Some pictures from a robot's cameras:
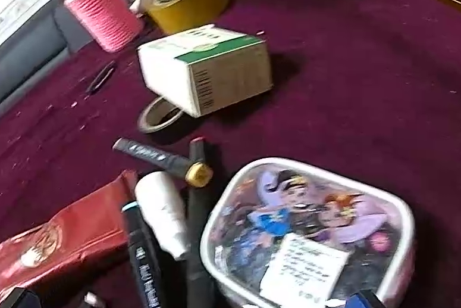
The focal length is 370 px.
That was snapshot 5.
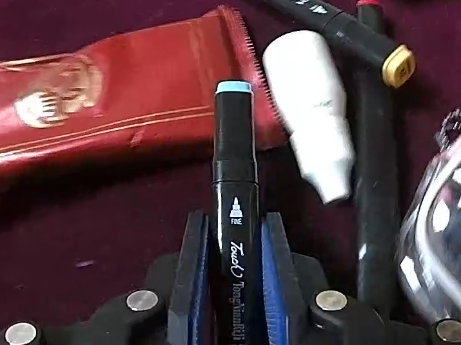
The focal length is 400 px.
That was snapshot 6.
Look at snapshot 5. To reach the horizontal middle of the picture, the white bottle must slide right.
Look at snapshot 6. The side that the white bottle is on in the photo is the right.
